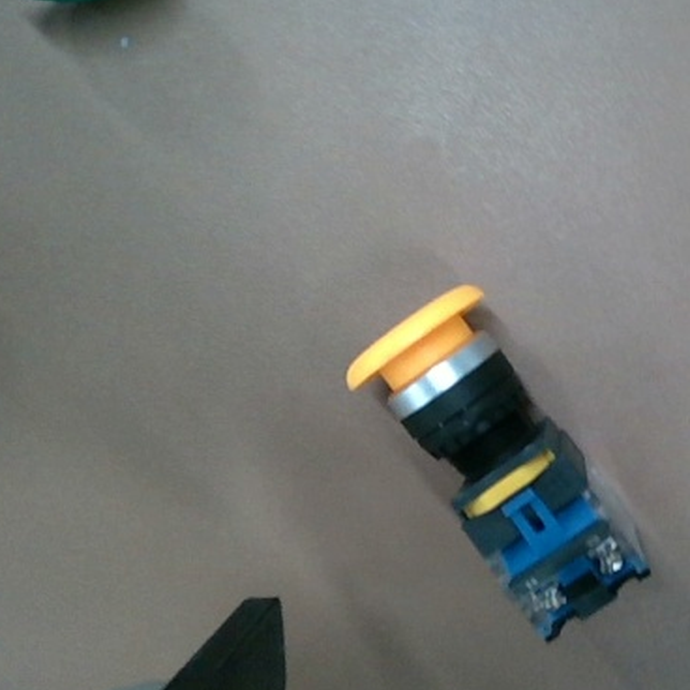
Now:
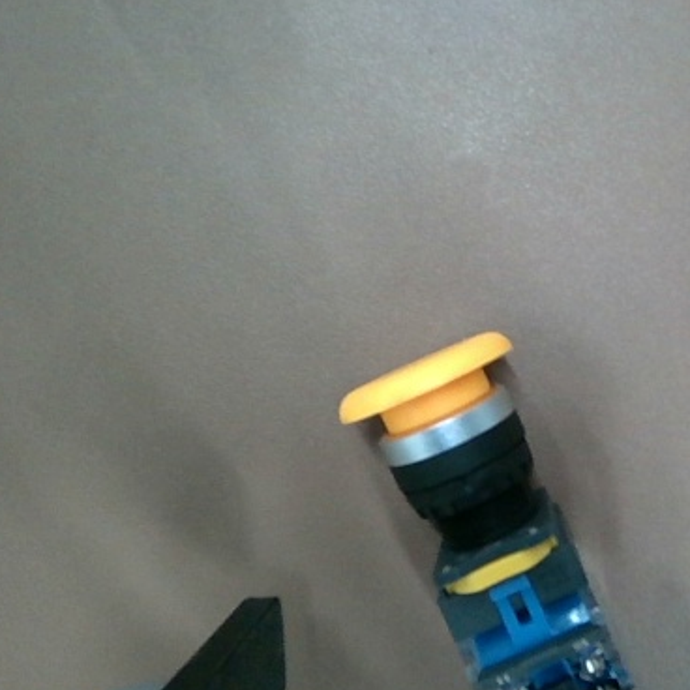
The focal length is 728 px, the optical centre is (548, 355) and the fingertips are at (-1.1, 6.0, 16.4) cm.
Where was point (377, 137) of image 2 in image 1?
[336, 140]
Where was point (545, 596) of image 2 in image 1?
[552, 503]
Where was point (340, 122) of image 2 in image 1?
[301, 134]
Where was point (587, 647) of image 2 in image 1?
[600, 542]
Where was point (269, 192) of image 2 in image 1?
[255, 209]
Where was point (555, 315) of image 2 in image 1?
[527, 261]
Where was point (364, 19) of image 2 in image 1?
[302, 38]
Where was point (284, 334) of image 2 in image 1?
[292, 329]
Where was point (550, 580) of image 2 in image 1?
[553, 488]
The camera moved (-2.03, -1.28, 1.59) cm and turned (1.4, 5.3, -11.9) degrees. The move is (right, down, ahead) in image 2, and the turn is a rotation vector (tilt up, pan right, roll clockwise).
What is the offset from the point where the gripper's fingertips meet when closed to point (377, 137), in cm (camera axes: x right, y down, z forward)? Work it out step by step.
Same point in image 1: (336, 140)
Lens distortion: small
Corrected for the turn = (336, 140) rotated by (-1.4, -5.3, 11.9) degrees = (312, 106)
Shift in x = 312 - 377 = -65 px
Pixels from centre = 312 - 548 = -236 px
Depth = (focal length * move right - pixels from centre * move ahead) / shift = (728 * (-2.03) - (-236) * 1.59) / (-65) = (-1477.84 - (-375.24)) / (-65) = -1102.6 / (-65) = 17.0 cm
Right of the camera = (x - centre x) * depth / focal length = (377 - 548) * 17.0 / 728 = -4.0 cm
Down from the camera = (y - centre y) * depth / focal length = (137 - 355) * 17.0 / 728 = -5.1 cm
From the fingertips = (right, down, depth) - fingertips = (-4.0, -5.1, 17.0) - (-1.1, 6.0, 16.4) = (-2.9, -11.1, 0.6) cm
Between the fingers? no
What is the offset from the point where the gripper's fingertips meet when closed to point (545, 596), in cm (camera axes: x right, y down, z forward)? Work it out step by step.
Same point in image 1: (552, 503)
Lens distortion: small
Corrected for the turn = (552, 503) rotated by (-1.4, -5.3, 11.9) degrees = (452, 513)
Shift in x = 452 - 545 = -93 px
Pixels from centre = 452 - 548 = -96 px
Depth = (focal length * move right - pixels from centre * move ahead) / shift = (728 * (-2.03) - (-96) * 1.59) / (-93) = (-1477.84 - (-152.64)) / (-93) = -1325.2 / (-93) = 14.2 cm
Right of the camera = (x - centre x) * depth / focal length = (545 - 548) * 14.2 / 728 = -0.1 cm
Down from the camera = (y - centre y) * depth / focal length = (596 - 355) * 14.2 / 728 = 4.7 cm
From the fingertips = (right, down, depth) - fingertips = (-0.1, 4.7, 14.2) - (-1.1, 6.0, 16.4) = (1.0, -1.3, -2.2) cm
Between the fingers? maybe
